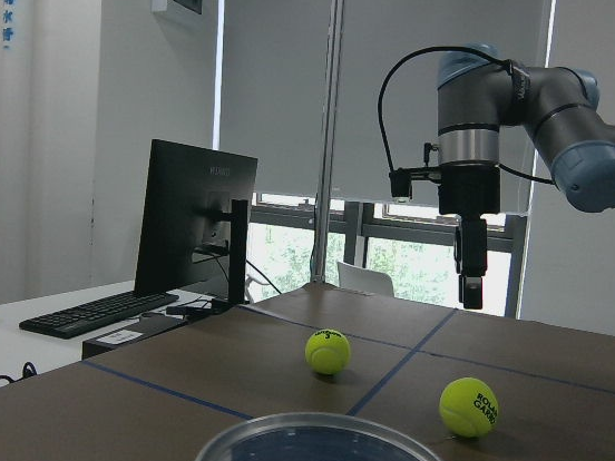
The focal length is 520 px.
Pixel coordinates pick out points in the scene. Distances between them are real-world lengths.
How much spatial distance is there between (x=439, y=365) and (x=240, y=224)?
581mm

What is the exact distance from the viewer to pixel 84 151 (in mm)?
2262

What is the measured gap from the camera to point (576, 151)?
55.7 cm

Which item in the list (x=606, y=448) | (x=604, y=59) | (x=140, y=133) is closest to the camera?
(x=606, y=448)

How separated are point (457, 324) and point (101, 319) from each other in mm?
826

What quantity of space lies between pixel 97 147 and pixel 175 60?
689 mm

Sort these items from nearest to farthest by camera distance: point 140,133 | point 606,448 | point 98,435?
point 98,435 < point 606,448 < point 140,133

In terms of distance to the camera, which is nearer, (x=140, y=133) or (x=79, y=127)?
(x=79, y=127)

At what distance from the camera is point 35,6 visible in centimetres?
231.3

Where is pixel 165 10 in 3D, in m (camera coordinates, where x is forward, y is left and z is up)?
(2.503, 0.687, 1.065)

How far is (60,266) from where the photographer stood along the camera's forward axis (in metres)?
2.341

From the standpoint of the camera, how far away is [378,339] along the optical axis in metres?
0.981

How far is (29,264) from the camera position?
2.418m

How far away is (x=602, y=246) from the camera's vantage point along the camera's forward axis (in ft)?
7.057

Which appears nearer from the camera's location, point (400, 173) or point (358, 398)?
point (400, 173)

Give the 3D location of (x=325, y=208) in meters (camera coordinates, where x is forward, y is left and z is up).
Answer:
(1.421, -0.051, 0.060)

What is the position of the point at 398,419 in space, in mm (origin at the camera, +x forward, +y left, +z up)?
(653, -115, -239)

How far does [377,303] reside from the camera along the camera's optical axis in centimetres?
126.6

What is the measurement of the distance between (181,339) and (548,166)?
0.633 metres

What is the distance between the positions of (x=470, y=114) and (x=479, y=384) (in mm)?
327

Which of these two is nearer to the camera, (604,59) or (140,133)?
(604,59)

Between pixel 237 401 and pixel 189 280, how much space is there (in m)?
0.549

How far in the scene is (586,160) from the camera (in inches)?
21.49
